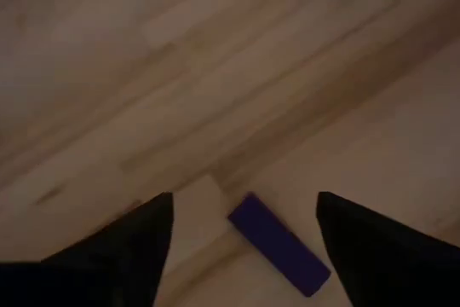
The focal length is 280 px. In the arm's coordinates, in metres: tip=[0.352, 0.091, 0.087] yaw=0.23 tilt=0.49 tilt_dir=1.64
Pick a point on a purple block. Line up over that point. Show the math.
Purple block: at (277, 243)
Where the gripper would land: (225, 199)
Offset right in the picture ≈ 0.032 m
Offset up in the picture ≈ -0.028 m
Picture right, in the arm's axes = (cos(yaw), sin(yaw)) = (cos(0.23), sin(0.23)) = (0.974, 0.228)
Picture up, in the arm's axes = (-sin(yaw), cos(yaw)) = (-0.228, 0.974)
Move = offset right × picture right + offset up × picture up = 0.032 × (0.974, 0.228) + (-0.028) × (-0.228, 0.974) = (0.038, -0.020) m
New position = tip + move = (0.352, 0.091) + (0.038, -0.020) = (0.390, 0.071) m
Distance to move = √(0.038² + (-0.020)²) = 0.043 m
Already lined up (within 0.02 m)? 0.043 ≥ 0.02, so no
